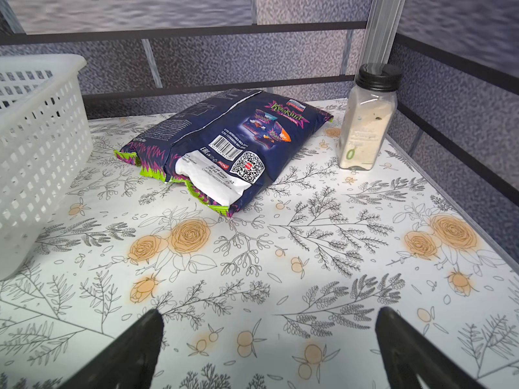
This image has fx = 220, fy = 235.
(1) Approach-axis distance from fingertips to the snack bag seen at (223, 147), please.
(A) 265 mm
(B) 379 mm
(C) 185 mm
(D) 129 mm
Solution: C
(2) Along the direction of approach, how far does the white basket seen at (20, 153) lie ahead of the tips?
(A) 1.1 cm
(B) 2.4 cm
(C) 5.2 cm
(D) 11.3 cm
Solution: D
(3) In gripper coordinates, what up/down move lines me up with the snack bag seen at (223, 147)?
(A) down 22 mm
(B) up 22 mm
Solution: B
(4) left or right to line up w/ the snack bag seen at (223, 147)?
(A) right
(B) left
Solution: B
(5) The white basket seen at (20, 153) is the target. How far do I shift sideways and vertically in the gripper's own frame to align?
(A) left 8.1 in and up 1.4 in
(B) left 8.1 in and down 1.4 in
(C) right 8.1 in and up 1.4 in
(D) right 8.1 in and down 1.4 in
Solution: A
